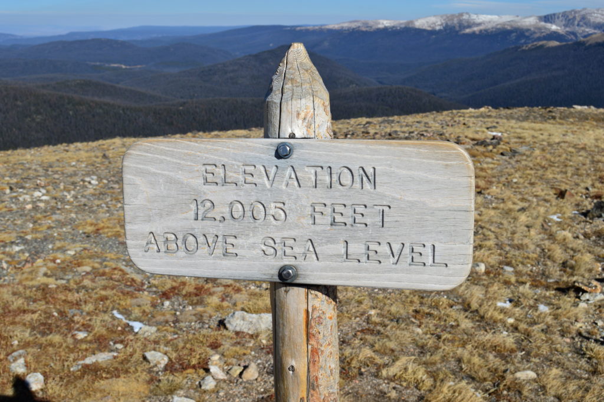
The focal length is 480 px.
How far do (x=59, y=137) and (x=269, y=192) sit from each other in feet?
166

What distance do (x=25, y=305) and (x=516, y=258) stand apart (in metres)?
6.81

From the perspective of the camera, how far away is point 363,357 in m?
4.72

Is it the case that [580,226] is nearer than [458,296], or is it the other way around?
[458,296]

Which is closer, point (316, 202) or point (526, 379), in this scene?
point (316, 202)

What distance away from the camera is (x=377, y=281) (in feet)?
6.89

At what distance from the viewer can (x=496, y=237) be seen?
8.30m

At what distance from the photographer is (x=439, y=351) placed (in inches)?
192

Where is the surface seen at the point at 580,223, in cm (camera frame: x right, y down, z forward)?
(522, 42, 896)

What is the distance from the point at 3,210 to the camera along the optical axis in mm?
9008

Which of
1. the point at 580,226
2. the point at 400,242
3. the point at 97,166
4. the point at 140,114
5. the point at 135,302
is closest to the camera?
the point at 400,242

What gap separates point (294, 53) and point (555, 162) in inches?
501

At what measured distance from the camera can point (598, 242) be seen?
811 cm

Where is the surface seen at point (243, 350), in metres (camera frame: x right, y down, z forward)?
(-0.60, 1.53, 4.89)

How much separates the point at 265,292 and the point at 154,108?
54628mm

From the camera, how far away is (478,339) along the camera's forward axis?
16.8 feet

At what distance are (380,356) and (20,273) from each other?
15.9ft

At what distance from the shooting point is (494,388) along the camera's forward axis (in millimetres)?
4293

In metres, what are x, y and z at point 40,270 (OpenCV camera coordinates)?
(-3.54, 0.94, 6.48)

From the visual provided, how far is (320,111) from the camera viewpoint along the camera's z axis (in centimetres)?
224

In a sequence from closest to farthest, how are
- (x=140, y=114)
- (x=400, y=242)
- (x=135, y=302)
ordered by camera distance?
(x=400, y=242) → (x=135, y=302) → (x=140, y=114)

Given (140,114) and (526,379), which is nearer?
(526,379)

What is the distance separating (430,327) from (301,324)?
11.6 ft
